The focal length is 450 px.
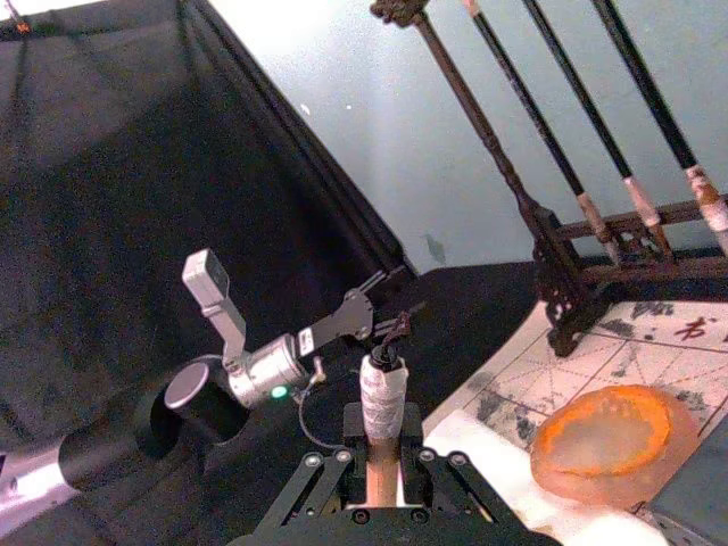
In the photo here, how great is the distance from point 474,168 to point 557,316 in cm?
30.2

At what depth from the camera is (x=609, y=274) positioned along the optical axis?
377 millimetres

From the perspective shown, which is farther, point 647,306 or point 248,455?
point 248,455

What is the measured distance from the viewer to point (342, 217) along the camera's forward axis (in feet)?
3.50

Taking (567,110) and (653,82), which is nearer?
(653,82)

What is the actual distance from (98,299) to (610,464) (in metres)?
0.96

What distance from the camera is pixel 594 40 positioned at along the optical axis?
397 mm

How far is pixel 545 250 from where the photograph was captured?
0.41m

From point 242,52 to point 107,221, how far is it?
1.597ft

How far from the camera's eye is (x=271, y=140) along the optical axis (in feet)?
3.43

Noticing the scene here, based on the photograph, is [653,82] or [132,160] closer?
[653,82]

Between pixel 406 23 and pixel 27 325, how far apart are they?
0.92 meters

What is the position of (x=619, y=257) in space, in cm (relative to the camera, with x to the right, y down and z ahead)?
(20.5, -1.3, 35.3)

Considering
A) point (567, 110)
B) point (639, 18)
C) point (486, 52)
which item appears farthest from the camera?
point (486, 52)

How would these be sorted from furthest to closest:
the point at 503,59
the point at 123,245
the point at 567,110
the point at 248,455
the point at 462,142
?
the point at 123,245 → the point at 248,455 → the point at 462,142 → the point at 567,110 → the point at 503,59

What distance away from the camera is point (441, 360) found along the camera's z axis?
0.58 m

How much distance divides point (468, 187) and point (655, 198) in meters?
0.29

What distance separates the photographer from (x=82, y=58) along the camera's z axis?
3.077 ft

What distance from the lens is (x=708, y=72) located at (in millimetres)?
345

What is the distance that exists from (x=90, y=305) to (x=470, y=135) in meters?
0.82

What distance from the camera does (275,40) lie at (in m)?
0.91

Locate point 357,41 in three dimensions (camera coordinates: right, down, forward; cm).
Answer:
(-0.5, -35.8, 68.8)

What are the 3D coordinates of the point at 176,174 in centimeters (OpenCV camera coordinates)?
(-40.6, -21.8, 98.4)
